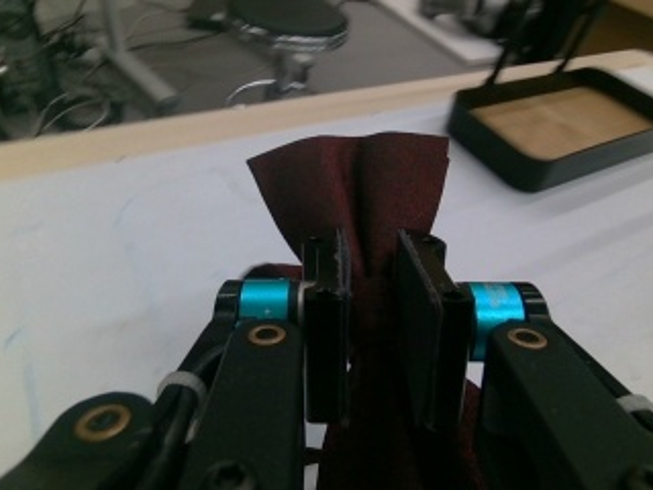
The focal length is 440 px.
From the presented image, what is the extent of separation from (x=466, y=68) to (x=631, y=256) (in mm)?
1937

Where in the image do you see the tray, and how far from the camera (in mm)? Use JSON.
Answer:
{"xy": [547, 168], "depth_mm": 300}

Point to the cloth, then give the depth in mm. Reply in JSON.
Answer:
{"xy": [354, 184], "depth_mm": 108}

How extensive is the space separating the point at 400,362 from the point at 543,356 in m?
0.032

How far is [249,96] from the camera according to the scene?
1471 millimetres

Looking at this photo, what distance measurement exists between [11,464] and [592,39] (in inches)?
86.41

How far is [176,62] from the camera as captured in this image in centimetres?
168.9

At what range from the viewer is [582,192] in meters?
0.325

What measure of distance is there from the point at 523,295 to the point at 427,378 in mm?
23

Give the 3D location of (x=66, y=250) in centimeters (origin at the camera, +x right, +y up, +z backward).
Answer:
(-13.6, -0.3, -23.0)

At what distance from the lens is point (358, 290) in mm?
95

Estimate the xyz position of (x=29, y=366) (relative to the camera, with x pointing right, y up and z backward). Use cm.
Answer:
(-12.6, -5.2, -18.6)

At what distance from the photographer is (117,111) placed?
4.590 feet

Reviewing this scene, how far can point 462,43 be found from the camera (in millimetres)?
2099

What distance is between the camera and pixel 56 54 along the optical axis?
5.158 ft

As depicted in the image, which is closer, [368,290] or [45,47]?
[368,290]

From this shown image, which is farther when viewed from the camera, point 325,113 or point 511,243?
point 325,113

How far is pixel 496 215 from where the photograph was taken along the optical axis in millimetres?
295
